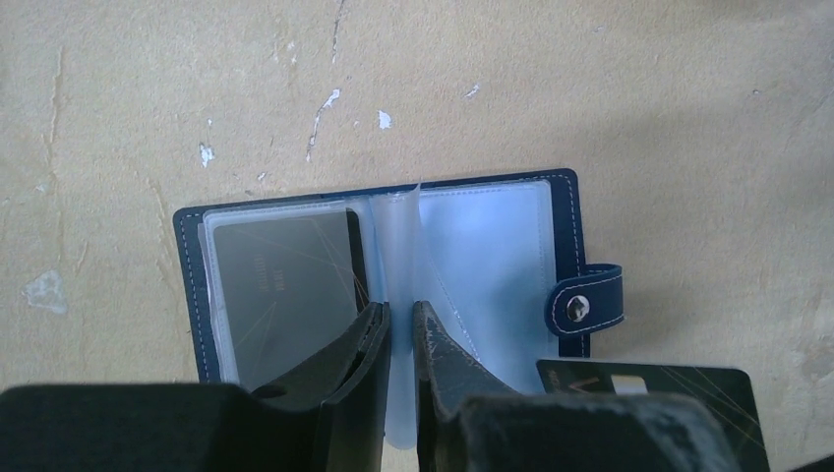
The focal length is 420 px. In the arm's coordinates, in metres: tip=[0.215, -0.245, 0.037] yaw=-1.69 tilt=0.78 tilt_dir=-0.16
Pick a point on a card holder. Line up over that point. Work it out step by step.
Card holder: pixel (467, 243)
Going straight down, the gripper lands at: (401, 302)
Gap right in the image ≈ 0.026 m
Gap up in the image ≈ 0.022 m
Image right, in the arm's axes = (cos(yaw), sin(yaw)) = (cos(-1.69), sin(-1.69)) = (-0.119, -0.993)
Image up, in the arm's axes = (-sin(yaw), cos(yaw)) = (0.993, -0.119)
Move = gap right × image right + gap up × image up = 0.026 × (-0.119, -0.993) + 0.022 × (0.993, -0.119) = (0.019, -0.028) m
New position = tip + move = (0.215, -0.245) + (0.019, -0.028) = (0.234, -0.273) m
Length of the move = √(0.019² + (-0.028)²) = 0.034 m
Lined up before the move (within 0.02 m)? 0.034 ≥ 0.02, so no
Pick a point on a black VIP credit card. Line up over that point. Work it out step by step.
Black VIP credit card: pixel (716, 385)
Going straight down, the gripper lands at: (401, 302)
Gap right in the image ≈ 0.074 m
Gap up in the image ≈ -0.006 m
Image right, in the arm's axes = (cos(yaw), sin(yaw)) = (cos(-1.69), sin(-1.69)) = (-0.119, -0.993)
Image up, in the arm's axes = (-sin(yaw), cos(yaw)) = (0.993, -0.119)
Move = gap right × image right + gap up × image up = 0.074 × (-0.119, -0.993) + (-0.006) × (0.993, -0.119) = (-0.015, -0.073) m
New position = tip + move = (0.215, -0.245) + (-0.015, -0.073) = (0.200, -0.318) m
Length of the move = √((-0.015)² + (-0.073)²) = 0.075 m
Lined up before the move (within 0.02 m)? 0.075 ≥ 0.02, so no
